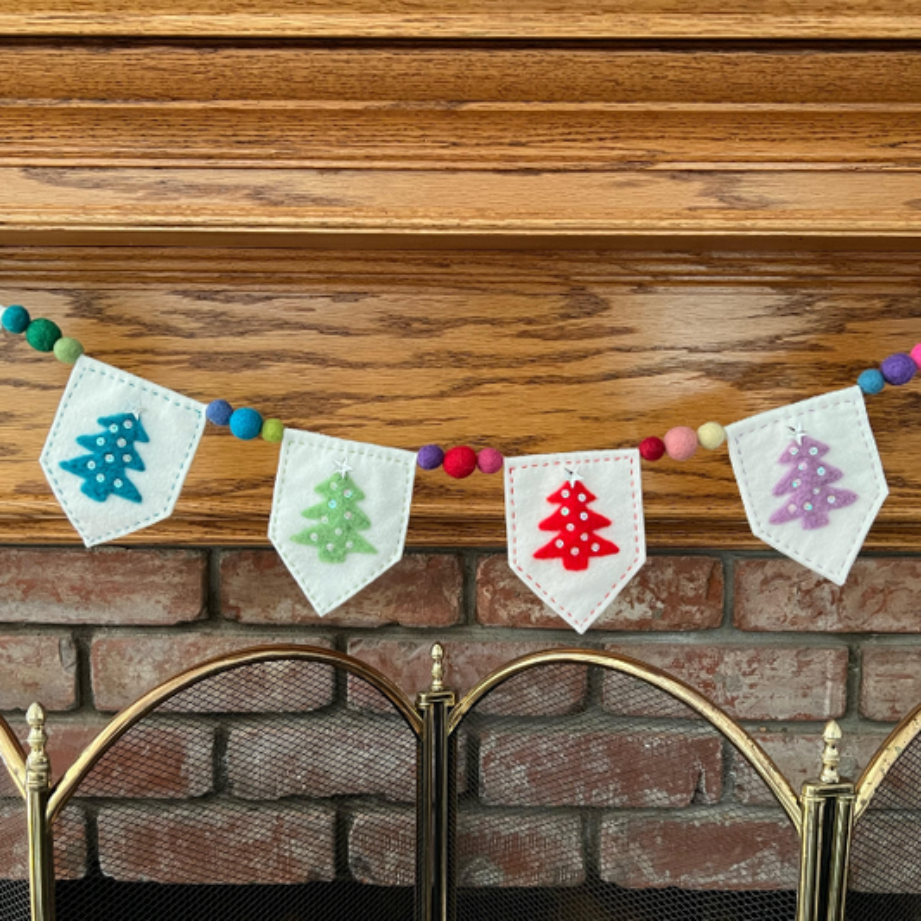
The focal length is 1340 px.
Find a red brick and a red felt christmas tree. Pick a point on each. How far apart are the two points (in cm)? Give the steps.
Red brick: pixel (631, 607), depth: about 110.2 cm
Red felt christmas tree: pixel (574, 529), depth: about 97.3 cm
Difference in the image plane: about 9.1 cm
Depth difference = 110.2 - 97.3 = 12.9 cm
Distance = sqrt(difference in the image plane^2 + depth difference^2) = sqrt(9.1^2 + 12.9^2) = 15.8 cm
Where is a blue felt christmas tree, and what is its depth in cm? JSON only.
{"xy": [109, 458], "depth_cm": 95.9}
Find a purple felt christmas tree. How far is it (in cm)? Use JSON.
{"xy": [809, 484], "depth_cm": 97.3}
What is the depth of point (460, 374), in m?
0.979
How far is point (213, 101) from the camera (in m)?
0.913
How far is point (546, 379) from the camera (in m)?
0.980
